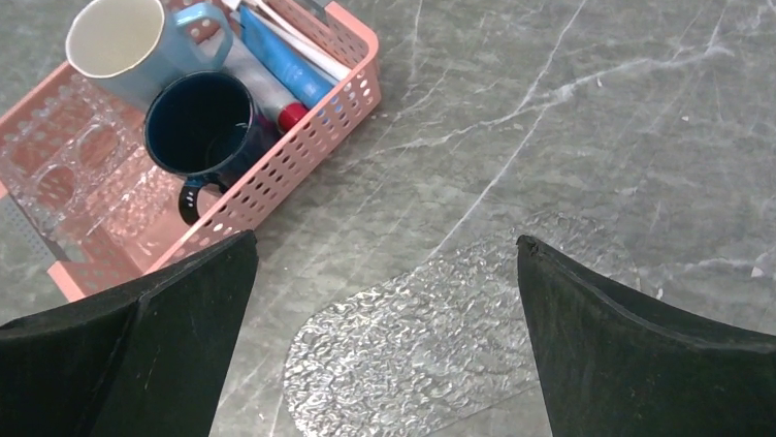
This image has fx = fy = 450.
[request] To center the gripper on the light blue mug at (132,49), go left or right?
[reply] Left
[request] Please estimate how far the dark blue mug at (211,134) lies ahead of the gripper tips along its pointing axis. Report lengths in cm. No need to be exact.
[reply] 21 cm
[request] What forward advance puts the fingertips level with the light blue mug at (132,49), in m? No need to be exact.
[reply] 0.24 m
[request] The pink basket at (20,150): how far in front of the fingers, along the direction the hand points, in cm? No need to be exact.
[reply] 17 cm
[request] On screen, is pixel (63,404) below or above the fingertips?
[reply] Below
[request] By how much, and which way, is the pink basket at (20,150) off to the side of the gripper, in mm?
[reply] 304 mm to the left
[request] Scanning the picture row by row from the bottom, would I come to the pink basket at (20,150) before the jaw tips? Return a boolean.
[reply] False
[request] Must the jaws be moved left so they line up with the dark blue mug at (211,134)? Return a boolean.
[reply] True
